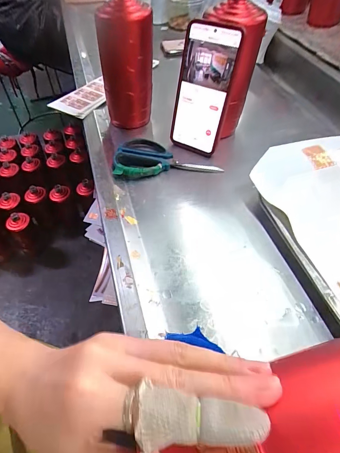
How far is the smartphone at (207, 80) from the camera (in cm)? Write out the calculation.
Edge pixels: (219, 22), (190, 151)
Actual span across the line of sight ≈ 19.0 cm
Span in pixels = sqrt((219 - 190)^2 + (151 - 22)^2) = 132 px
Focal length ≈ 300 px
Distance from the camera = focal length * actual span / span in pixels = 300 * 19.0 / 132 = 43.2 cm
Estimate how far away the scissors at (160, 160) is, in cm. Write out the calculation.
Edge pixels: (115, 177), (222, 169)
Actual span across the line of sight ≈ 16.9 cm
Span in pixels = sqrt((222 - 115)^2 + (177 - 169)^2) = 107 px
Distance from the camera = focal length * actual span / span in pixels = 300 * 16.9 / 107 = 47.4 cm
